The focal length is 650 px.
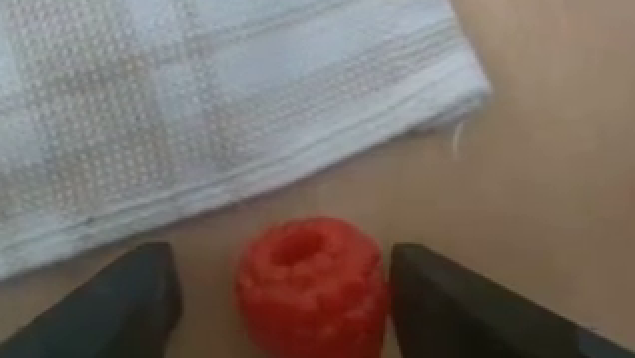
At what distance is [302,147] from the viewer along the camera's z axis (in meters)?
0.11

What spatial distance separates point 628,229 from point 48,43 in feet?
0.35

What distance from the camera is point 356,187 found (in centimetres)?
11.3

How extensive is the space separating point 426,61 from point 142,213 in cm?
5.4

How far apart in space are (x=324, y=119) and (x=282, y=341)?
37mm

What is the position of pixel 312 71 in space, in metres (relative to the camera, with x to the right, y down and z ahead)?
(-0.001, -0.018, 0.109)

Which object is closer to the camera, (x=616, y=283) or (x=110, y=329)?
(x=110, y=329)

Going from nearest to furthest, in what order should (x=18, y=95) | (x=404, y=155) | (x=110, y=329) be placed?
(x=110, y=329) → (x=18, y=95) → (x=404, y=155)

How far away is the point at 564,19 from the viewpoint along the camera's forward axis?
0.13m

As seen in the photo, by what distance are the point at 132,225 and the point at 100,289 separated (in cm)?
2.1

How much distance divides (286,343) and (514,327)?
1.32 inches

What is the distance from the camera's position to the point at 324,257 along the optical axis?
0.10 m

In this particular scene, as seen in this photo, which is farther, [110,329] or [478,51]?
[478,51]

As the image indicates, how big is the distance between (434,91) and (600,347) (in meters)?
0.05

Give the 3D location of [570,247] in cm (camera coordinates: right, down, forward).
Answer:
(4.4, 1.2, 12.4)

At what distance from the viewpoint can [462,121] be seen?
119 mm

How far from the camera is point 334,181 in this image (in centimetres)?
11.2

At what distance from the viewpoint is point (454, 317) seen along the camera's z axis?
8.5cm

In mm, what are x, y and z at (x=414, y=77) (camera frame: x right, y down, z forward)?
(16, -17, 115)

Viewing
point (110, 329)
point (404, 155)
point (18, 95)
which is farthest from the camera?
point (404, 155)

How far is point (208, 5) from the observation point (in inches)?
4.10

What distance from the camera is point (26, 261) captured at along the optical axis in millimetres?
96
